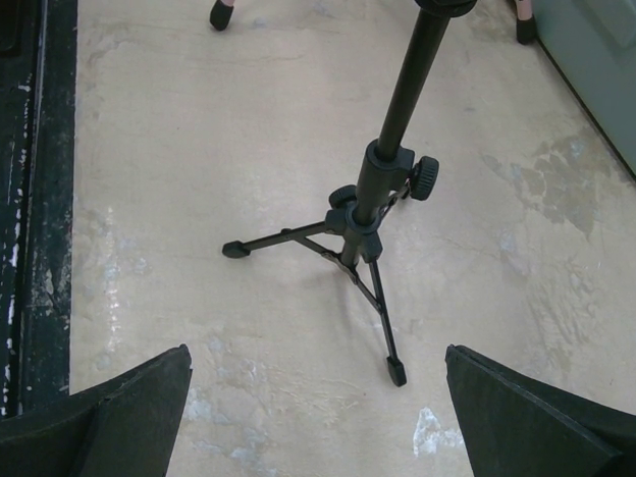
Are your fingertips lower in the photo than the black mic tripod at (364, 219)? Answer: yes
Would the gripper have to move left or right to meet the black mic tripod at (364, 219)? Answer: right
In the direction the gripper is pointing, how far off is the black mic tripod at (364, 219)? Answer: 4.8 in
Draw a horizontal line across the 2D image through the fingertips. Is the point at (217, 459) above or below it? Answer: below
